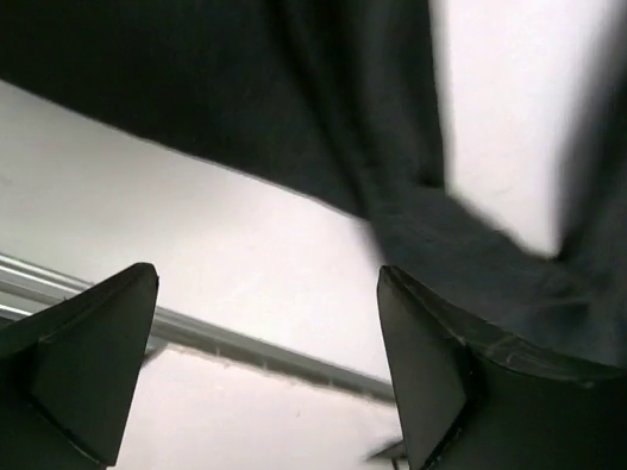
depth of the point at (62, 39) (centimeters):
16.3
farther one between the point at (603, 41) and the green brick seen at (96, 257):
No green brick in view
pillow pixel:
No pillow in view
